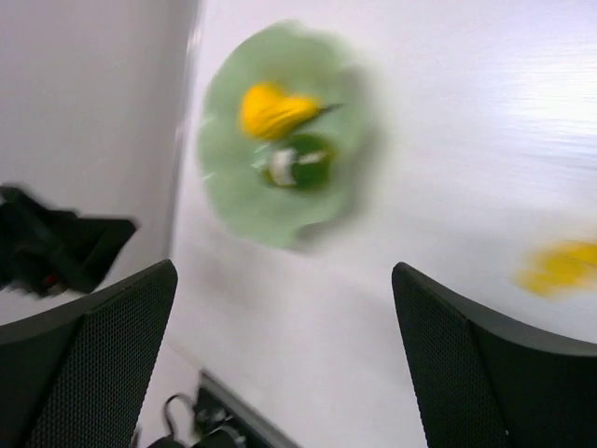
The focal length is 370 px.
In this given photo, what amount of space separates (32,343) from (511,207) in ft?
1.071

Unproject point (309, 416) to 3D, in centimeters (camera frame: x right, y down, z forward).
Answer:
(1.3, 23.0, 44.6)

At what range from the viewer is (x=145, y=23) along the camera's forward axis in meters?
0.552

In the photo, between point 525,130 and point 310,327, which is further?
point 310,327

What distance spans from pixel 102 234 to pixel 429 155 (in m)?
0.301

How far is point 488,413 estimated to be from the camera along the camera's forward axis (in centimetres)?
7.6

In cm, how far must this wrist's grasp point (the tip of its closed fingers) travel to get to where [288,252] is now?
30.1

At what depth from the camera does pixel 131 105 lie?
579mm

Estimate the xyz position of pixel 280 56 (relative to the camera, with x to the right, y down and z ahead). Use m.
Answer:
(-0.020, -0.184, 0.386)

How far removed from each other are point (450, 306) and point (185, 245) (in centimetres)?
53.3

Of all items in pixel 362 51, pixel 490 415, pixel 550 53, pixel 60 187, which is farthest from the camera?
pixel 60 187

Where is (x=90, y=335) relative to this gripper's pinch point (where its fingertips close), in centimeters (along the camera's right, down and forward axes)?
(-4.5, 1.0, -6.0)

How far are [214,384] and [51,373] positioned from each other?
52.8cm

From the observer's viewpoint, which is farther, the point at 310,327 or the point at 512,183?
the point at 310,327

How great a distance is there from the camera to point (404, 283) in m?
0.136

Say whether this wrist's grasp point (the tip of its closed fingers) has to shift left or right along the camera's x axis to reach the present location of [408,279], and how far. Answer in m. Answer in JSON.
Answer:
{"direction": "right", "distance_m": 0.045}

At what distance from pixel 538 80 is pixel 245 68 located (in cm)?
28.7

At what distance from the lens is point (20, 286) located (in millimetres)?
284

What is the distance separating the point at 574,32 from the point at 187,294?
558 millimetres

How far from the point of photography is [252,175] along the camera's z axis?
1.488 feet

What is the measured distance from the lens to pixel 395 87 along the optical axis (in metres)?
0.355

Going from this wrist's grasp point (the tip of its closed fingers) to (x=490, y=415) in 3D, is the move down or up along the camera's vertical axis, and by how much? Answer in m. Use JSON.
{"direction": "down", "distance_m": 0.022}

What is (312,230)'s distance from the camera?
425 mm

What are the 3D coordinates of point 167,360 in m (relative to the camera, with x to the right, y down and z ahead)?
(-0.227, 0.226, 0.627)

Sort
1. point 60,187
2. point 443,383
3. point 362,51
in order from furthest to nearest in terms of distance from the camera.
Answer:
point 60,187
point 362,51
point 443,383

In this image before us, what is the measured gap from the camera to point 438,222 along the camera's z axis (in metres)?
0.337

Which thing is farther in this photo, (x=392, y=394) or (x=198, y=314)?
(x=198, y=314)
